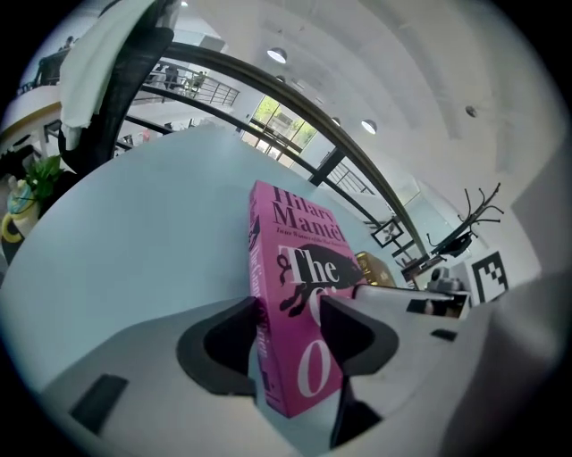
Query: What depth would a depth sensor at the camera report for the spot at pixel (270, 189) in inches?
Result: About 6.1 in
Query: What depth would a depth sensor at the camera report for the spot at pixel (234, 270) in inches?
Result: About 5.8 in
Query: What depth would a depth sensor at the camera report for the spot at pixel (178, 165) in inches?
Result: About 7.3 in
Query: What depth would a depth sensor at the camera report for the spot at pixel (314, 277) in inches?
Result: About 5.2 in
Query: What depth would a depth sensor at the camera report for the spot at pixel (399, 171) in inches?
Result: About 122.2 in
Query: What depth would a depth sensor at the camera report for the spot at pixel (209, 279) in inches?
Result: About 4.9 in
